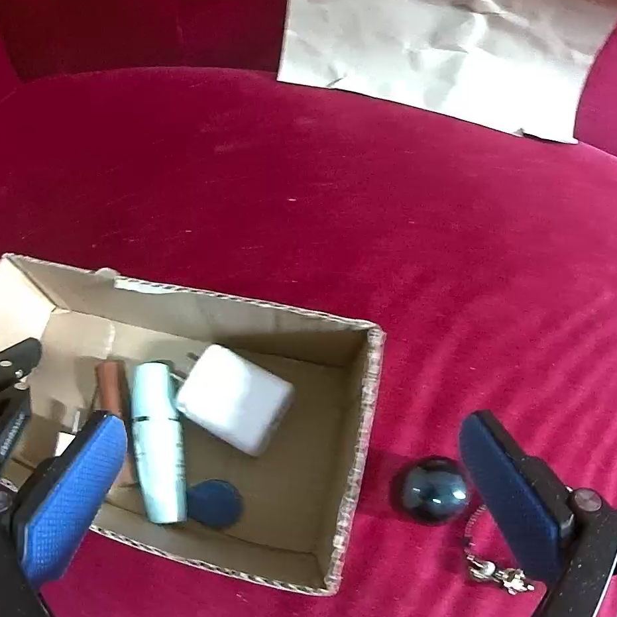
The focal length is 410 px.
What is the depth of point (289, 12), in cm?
31.7
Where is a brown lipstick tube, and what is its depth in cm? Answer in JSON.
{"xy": [109, 386], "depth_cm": 21.4}
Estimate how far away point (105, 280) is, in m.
0.188
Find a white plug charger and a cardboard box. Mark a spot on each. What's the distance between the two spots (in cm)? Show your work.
White plug charger: at (237, 400), depth ≈ 19.9 cm
Cardboard box: at (362, 420), depth ≈ 15.9 cm
Offset in the image plane ≈ 5.7 cm
Depth offset = 19.9 - 15.9 = 4.0 cm
Total distance = √(offset in the image plane² + depth offset²) = √(5.7² + 4.0²) = 7.0 cm
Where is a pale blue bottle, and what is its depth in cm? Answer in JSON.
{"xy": [162, 459], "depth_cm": 19.1}
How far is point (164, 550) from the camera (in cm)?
13.8
